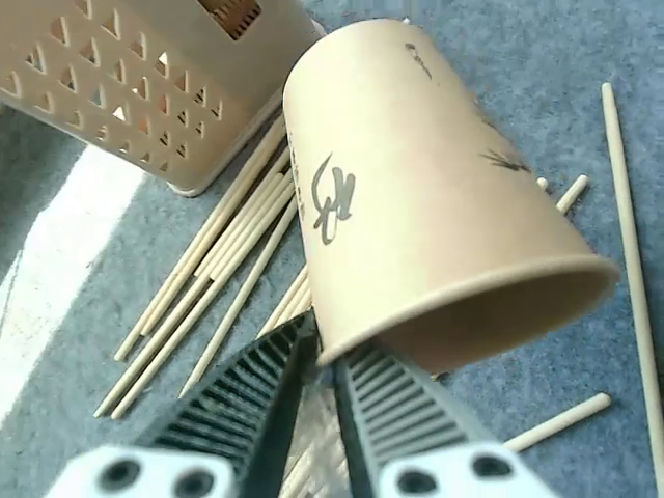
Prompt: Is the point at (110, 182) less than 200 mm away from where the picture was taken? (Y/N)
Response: N

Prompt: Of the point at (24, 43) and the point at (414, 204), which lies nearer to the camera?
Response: the point at (414, 204)

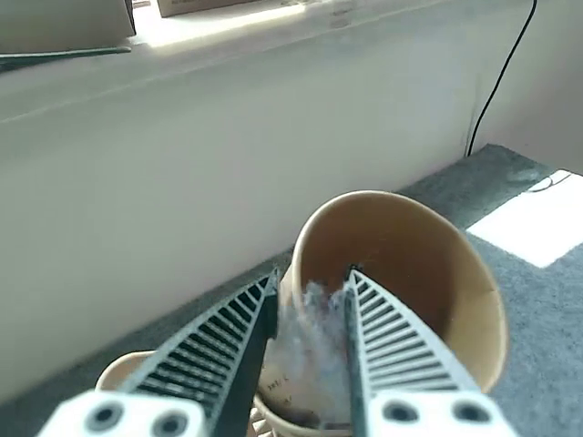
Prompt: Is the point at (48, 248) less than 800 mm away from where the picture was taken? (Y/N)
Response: Y

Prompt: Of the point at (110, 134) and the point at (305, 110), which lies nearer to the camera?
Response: the point at (110, 134)

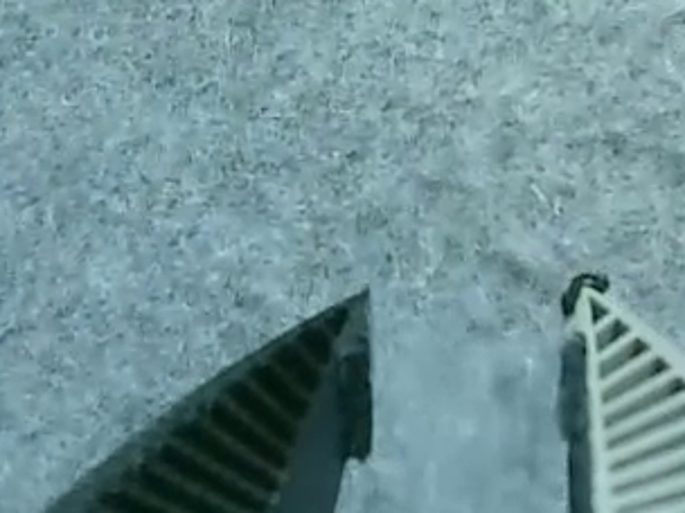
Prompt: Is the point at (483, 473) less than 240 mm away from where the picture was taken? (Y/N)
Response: Y

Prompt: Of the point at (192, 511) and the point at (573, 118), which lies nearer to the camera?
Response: the point at (192, 511)

